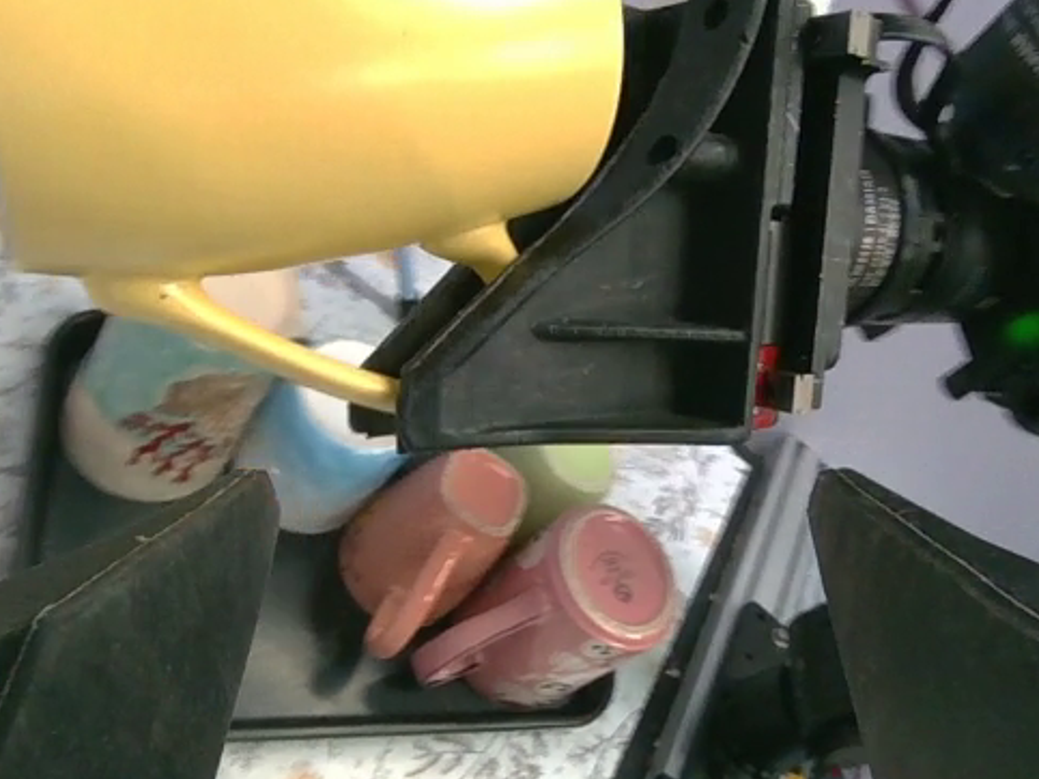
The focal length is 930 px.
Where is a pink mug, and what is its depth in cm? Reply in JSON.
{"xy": [579, 603], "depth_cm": 47.9}
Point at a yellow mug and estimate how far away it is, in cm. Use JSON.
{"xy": [269, 33], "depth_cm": 13.1}
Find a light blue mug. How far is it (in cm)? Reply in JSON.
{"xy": [325, 463], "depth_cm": 49.1}
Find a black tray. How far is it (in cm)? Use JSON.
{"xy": [319, 689], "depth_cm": 49.5}
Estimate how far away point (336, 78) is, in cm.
13.6
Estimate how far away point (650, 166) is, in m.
0.193
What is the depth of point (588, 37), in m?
0.158
